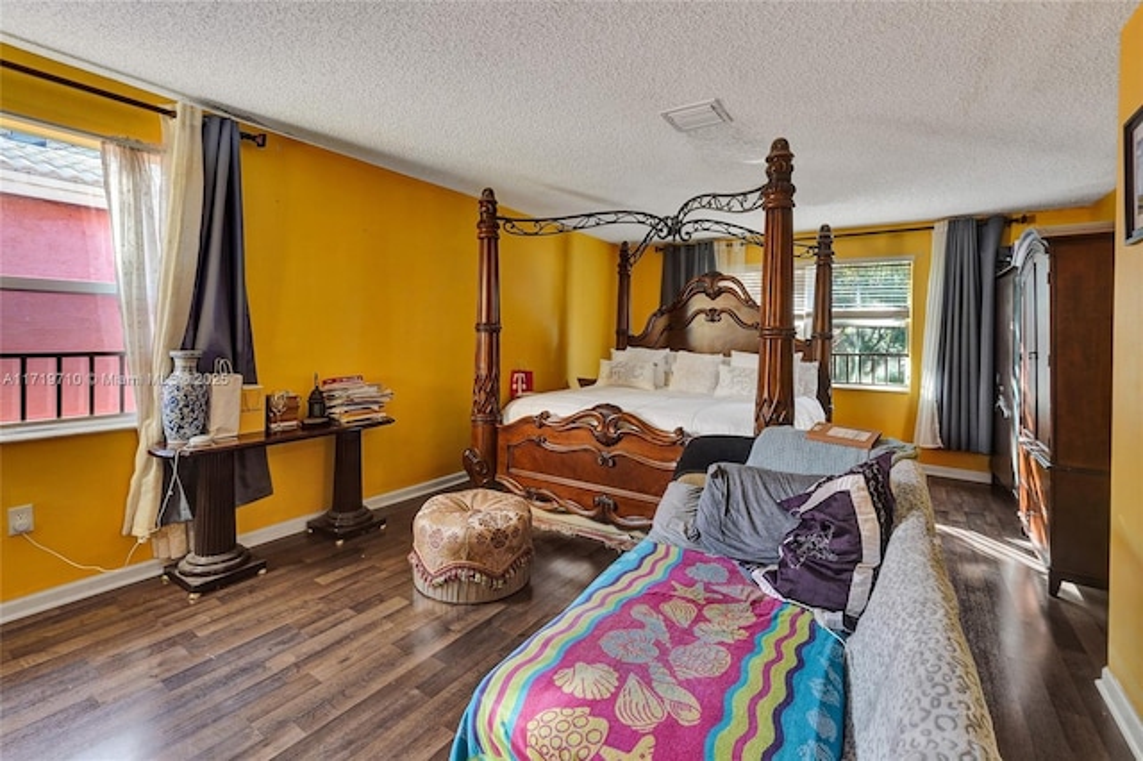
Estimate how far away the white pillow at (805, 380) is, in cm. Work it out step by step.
Endpoints: (807, 361), (806, 397)
Actual span ≈ 26.6 cm
Span in the image = √((807 - 806)² + (397 - 361)²) = 36 px
Focal length ≈ 560 px
Distance from the camera = focal length · actual span / span in the image = 560 · 26.6 / 36 = 413.8 cm
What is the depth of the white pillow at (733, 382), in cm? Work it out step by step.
Endpoints: (715, 387), (756, 387)
Actual span ≈ 32.1 cm
Span in the image = 756 - 715 = 41 px
Distance from the camera = focal length · actual span / span in the image = 560 · 32.1 / 41 = 438.4 cm
